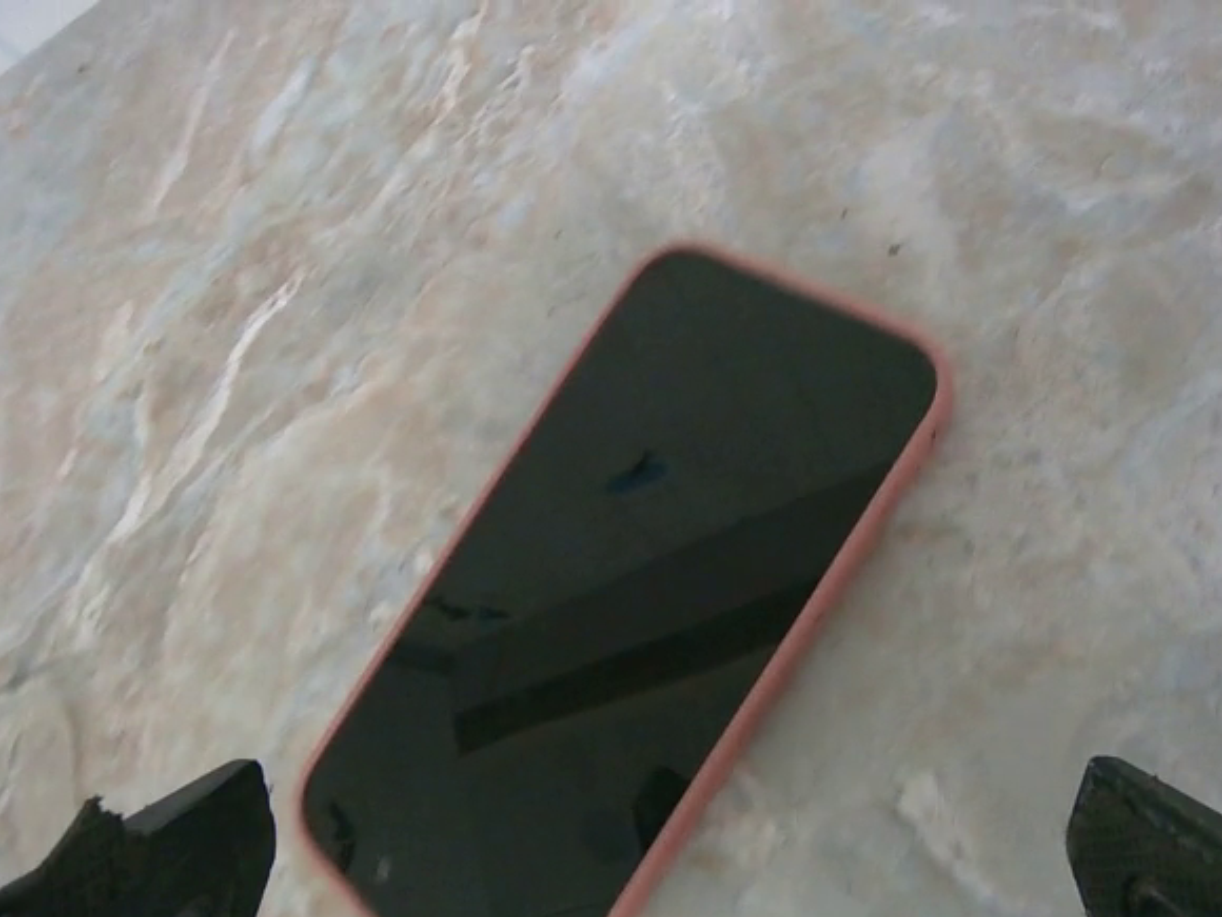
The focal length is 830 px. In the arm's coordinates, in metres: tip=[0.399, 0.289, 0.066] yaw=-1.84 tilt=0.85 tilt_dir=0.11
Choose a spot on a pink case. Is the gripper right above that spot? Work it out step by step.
Pink case: at (645, 635)
Spot straight below the gripper: (799, 798)
Gap right in the picture ~ -0.024 m
Gap up in the picture ~ 0.029 m
Picture right, in the arm's axes = (cos(yaw), sin(yaw)) = (cos(-1.84), sin(-1.84)) = (-0.266, -0.964)
Picture up, in the arm's axes = (-sin(yaw), cos(yaw)) = (0.964, -0.266)
Move = gap right * picture right + gap up * picture up = -0.024 * (-0.266, -0.964) + 0.029 * (0.964, -0.266) = (0.034, 0.015) m
Target = tip + move = (0.399, 0.289) + (0.034, 0.015) = (0.433, 0.304) m
Distance to move = sqrt(0.034**2 + 0.015**2) = 0.037 m
Lined up (within 0.02 m)? 0.037 >= 0.02, so no
